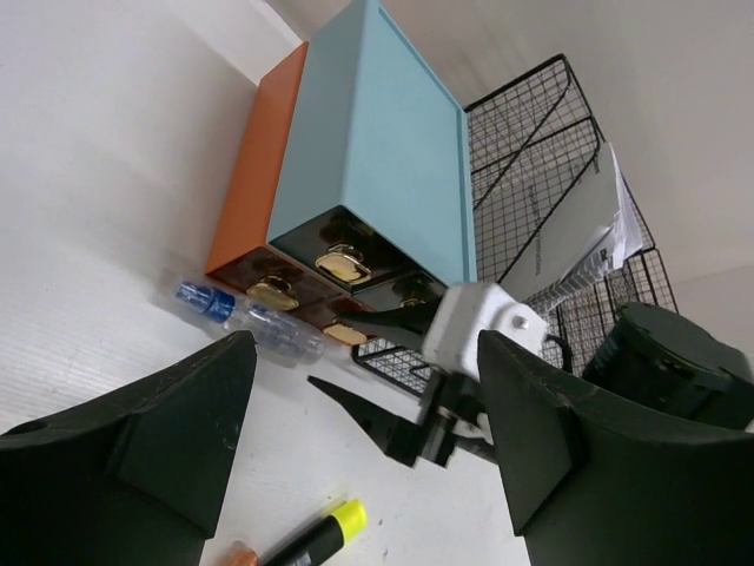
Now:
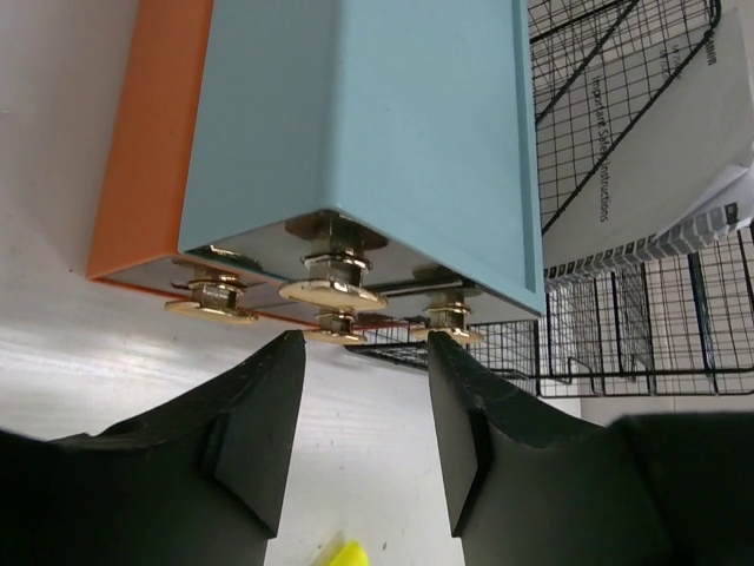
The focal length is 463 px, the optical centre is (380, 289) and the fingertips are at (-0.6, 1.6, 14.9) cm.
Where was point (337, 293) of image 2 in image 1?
[346, 266]
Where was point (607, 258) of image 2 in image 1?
[539, 296]
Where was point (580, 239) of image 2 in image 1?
[522, 288]
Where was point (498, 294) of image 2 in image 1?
[443, 284]
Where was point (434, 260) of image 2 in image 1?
[401, 251]
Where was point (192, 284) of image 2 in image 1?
[262, 279]
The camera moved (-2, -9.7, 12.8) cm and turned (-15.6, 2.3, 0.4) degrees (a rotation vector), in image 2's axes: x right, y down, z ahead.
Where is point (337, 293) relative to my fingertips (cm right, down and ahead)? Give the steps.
Same point in image 1: (346, 266)
Lens distortion: small
With the camera's turn undone = (346, 266) rotated by (15.6, -2.3, -0.4) degrees = (324, 135)
Parallax in y = 135 − 293 = -158 px
Pixels from centre = 135 − 289 = -154 px
Depth = (focal length × move down − pixels from centre × move ahead) ÷ parallax = (463 × (-9.7) − (-154) × 12.8) ÷ (-158) = (-4491.1 − (-1971.2)) ÷ (-158) = -2519.9 ÷ (-158) = 15.9 cm
Right of the camera = (x − centre x) × depth ÷ focal length = (337 − 380) × 15.9 ÷ 463 = -1.5 cm
Down from the camera = (y − centre y) × depth ÷ focal length = (293 − 289) × 15.9 ÷ 463 = 0.1 cm
Offset = (right, down, depth) − fingertips = (-1.5, 0.1, 15.9) − (-0.6, 1.6, 14.9) = (-0.9, -1.5, 1.0) cm
Between the fingers? no
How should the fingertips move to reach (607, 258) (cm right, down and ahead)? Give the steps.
Same point in image 1: (539, 296)
Lens distortion: small
With the camera's turn undone = (539, 296) rotated by (15.6, -2.3, -0.4) degrees = (523, 167)
Parallax in y = 167 − 258 = -91 px
Pixels from centre = 167 − 289 = -122 px
Depth = (focal length × move down − pixels from centre × move ahead) ÷ parallax = (463 × (-9.7) − (-122) × 12.8) ÷ (-91) = (-4491.1 − (-1561.6)) ÷ (-91) = -2929.5 ÷ (-91) = 32.2 cm
Right of the camera = (x − centre x) × depth ÷ focal length = (607 − 380) × 32.2 ÷ 463 = 15.8 cm
Down from the camera = (y − centre y) × depth ÷ focal length = (258 − 289) × 32.2 ÷ 463 = -2.2 cm
Offset = (right, down, depth) − fingertips = (15.8, -2.2, 32.2) − (-0.6, 1.6, 14.9) = (16.4, -3.8, 17.3) cm
Between the fingers? no
